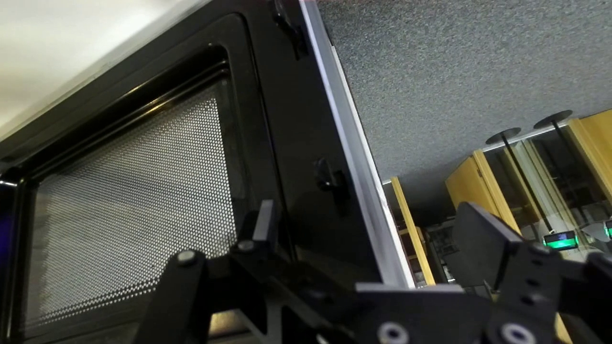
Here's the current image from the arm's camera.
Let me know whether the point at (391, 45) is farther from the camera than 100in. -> No.
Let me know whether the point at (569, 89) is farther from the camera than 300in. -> No.
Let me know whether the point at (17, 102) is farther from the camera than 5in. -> Yes.
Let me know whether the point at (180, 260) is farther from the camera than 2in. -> Yes.
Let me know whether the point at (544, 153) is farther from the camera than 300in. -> No.
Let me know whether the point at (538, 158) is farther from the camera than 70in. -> Yes.
